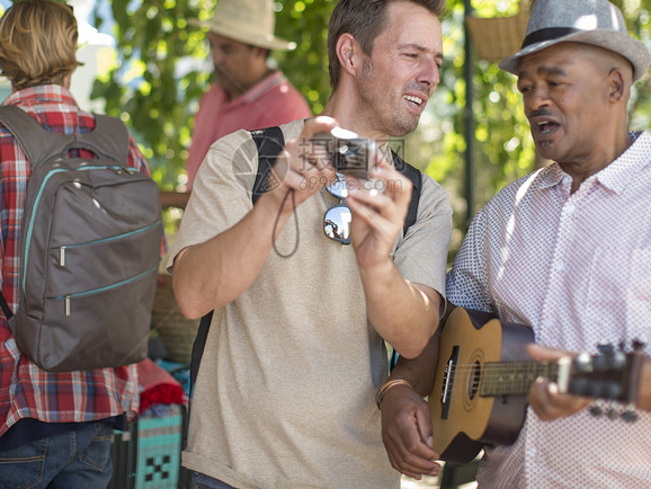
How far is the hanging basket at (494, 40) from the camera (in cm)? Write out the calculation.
Endpoints: (466, 20), (528, 20)
Physical size ≈ 26.9 cm
Size in pixels = 528 − 466 = 62 px
Focal length ≈ 920 px
Distance = focal length × physical size ÷ size in pixels = 920 × 26.9 ÷ 62 = 399.2 cm
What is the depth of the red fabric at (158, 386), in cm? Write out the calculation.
Endpoints: (146, 358), (145, 411)
Physical size ≈ 19.1 cm
Size in pixels = √((146 − 145)² + (411 − 358)²) = 53 px
Distance = focal length × physical size ÷ size in pixels = 920 × 19.1 ÷ 53 = 331.5 cm
